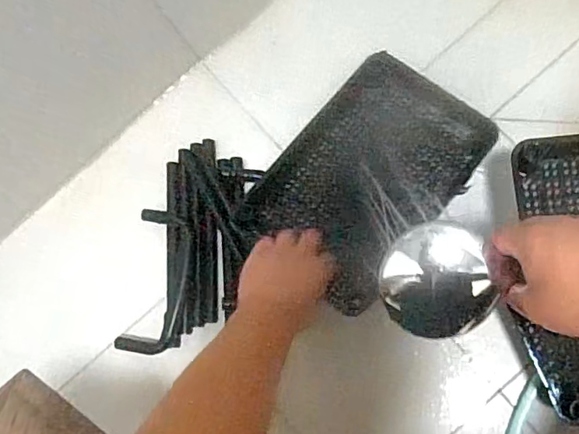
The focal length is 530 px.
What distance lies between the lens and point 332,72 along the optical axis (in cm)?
82.6

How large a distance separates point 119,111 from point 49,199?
170 millimetres

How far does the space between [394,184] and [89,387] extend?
0.519m

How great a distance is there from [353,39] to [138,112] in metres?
0.338

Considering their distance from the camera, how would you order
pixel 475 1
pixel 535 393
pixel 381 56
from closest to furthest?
pixel 535 393 → pixel 381 56 → pixel 475 1

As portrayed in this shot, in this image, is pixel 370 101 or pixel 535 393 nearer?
pixel 535 393

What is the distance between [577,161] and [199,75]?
535 millimetres

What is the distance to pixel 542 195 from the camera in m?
0.607

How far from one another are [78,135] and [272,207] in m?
0.302

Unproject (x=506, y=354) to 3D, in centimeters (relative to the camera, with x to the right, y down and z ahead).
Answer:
(28.6, 18.1, 65.9)

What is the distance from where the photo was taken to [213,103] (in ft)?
2.666

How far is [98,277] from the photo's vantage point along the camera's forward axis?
87.4cm

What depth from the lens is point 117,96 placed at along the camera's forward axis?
78.9 centimetres

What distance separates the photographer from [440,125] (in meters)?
0.733

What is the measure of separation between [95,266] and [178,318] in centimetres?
20.3

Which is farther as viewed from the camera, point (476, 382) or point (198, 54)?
point (198, 54)

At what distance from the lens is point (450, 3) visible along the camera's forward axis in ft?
2.684

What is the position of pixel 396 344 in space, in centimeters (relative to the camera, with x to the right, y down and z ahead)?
(14.8, 17.6, 70.8)

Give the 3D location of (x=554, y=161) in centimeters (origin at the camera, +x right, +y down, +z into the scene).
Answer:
(31.6, -6.6, 60.6)

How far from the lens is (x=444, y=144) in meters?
0.732

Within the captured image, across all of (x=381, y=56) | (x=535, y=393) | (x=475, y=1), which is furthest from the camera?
(x=475, y=1)

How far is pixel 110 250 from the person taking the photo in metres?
0.861

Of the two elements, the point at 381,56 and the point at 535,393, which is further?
the point at 381,56
